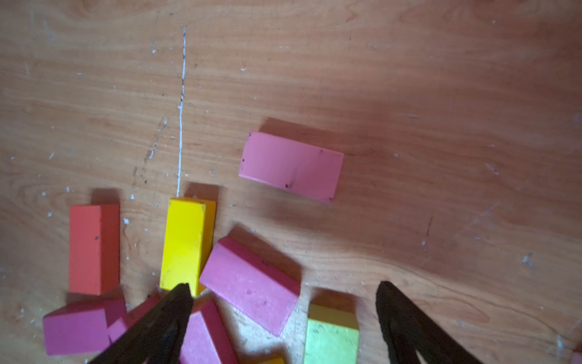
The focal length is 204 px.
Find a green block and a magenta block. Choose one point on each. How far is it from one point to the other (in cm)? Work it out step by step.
Green block: pixel (330, 334), depth: about 11.8 cm
Magenta block: pixel (248, 284), depth: about 12.6 cm
Difference in the image plane: about 5.4 cm
Depth difference = 12.6 - 11.8 = 0.8 cm
Distance = sqrt(difference in the image plane^2 + depth difference^2) = sqrt(5.4^2 + 0.8^2) = 5.5 cm
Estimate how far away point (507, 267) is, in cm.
11.6
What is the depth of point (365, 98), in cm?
13.3
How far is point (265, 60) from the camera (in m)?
0.147
